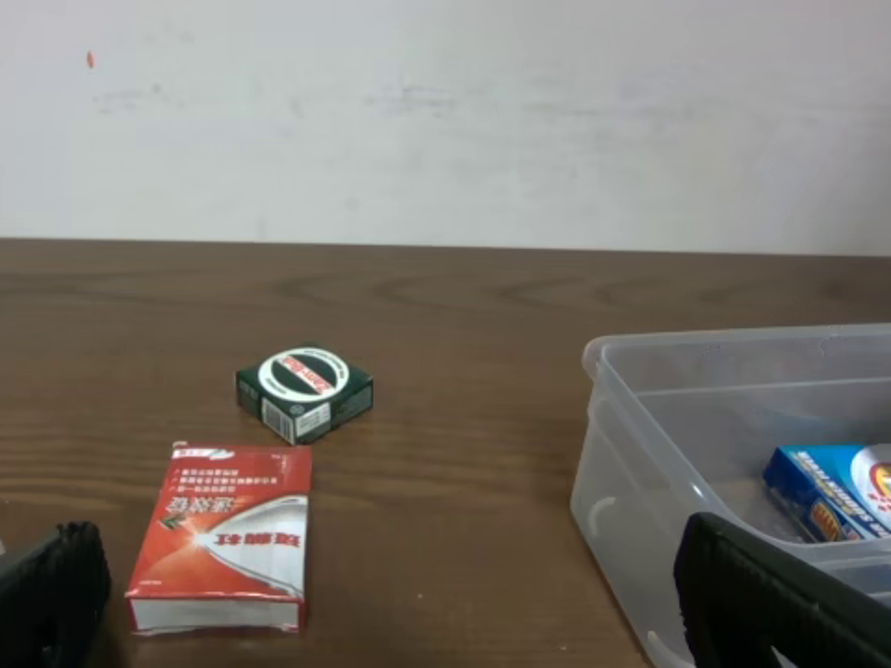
Question: Keeping the red box at column 218, row 572 fixed, does the gripper need to slide rightward to come in line with it? Reply YES or NO.
Answer: NO

Question: Please say which way the container at column 710, row 398 must be moved horizontally for it to be centred in this photo.
Answer: left

Question: hey, in this photo is the dark green Zam-Buk box at column 301, row 390 on the left or right side of the container at column 710, row 398?
Answer: left

Question: Camera-relative depth: does the red box at column 218, row 572 move closer or farther to get to the dark green Zam-Buk box at column 301, row 390?
Answer: farther

Question: Toward the container at column 710, row 398, does the red box at column 218, row 572 need to move up or down in the image?
Answer: up

